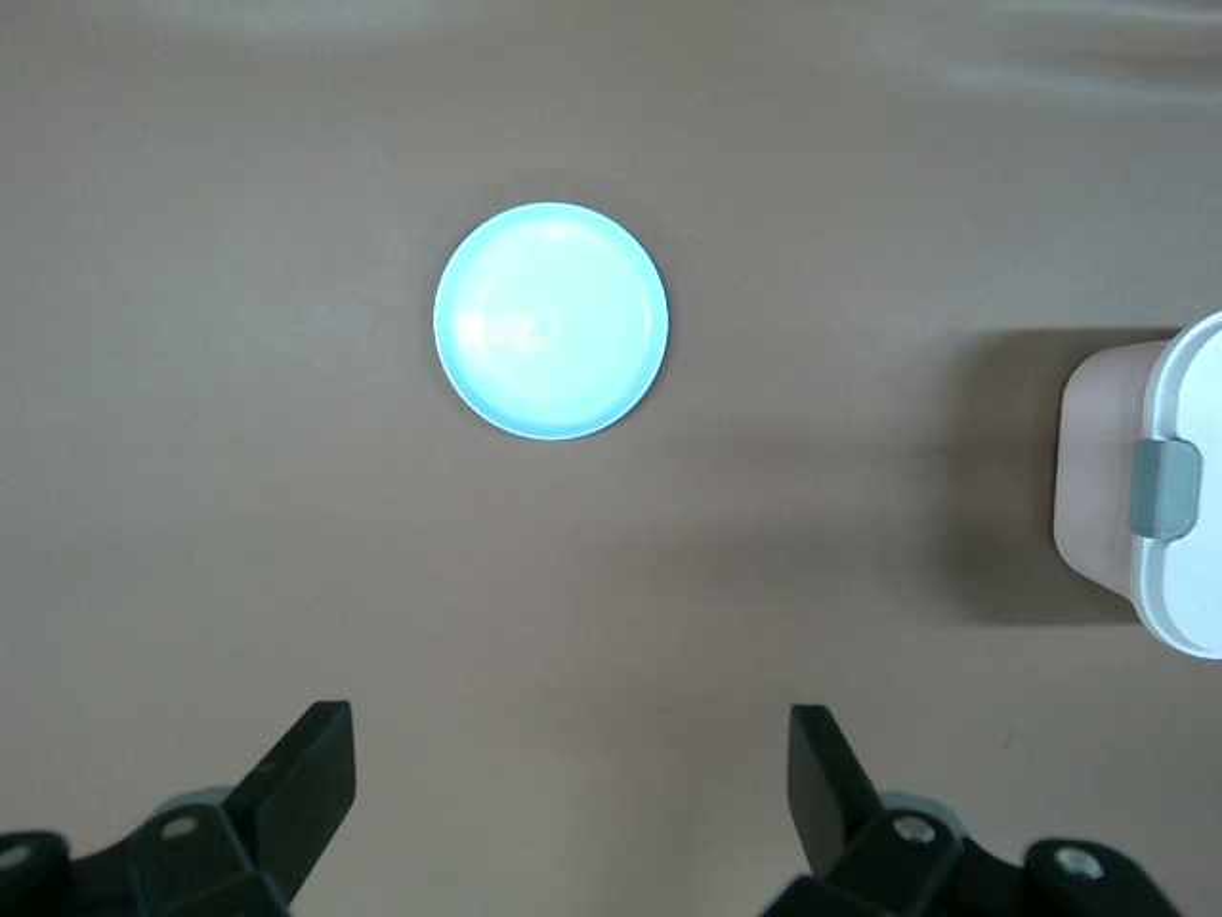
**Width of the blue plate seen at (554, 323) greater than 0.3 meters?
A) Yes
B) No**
B) No

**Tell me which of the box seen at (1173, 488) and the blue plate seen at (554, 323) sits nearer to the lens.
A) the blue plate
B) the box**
B) the box

